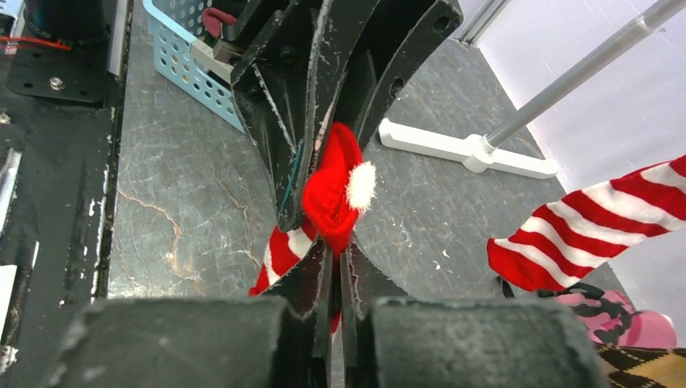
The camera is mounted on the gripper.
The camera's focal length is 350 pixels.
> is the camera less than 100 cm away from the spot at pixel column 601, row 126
Yes.
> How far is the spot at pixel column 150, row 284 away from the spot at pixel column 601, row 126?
734 mm.
